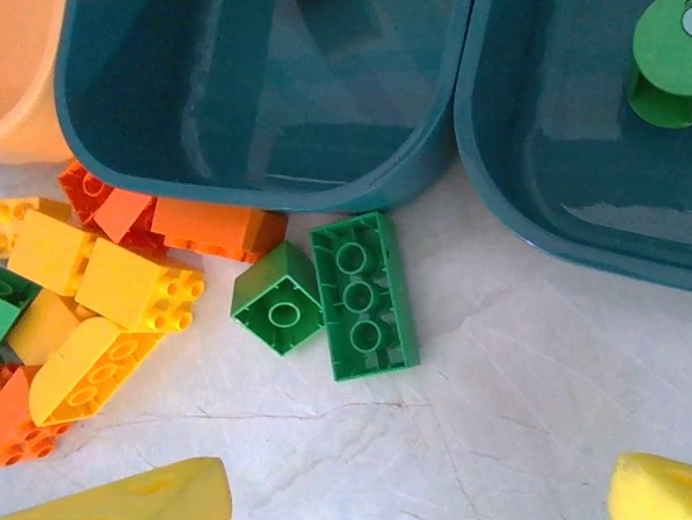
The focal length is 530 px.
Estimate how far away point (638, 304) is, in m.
0.205
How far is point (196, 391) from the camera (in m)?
0.256
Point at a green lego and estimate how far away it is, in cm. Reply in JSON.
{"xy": [358, 264], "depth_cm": 22.3}
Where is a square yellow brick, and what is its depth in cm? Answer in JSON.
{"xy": [52, 250], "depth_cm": 24.8}
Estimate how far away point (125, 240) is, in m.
0.242
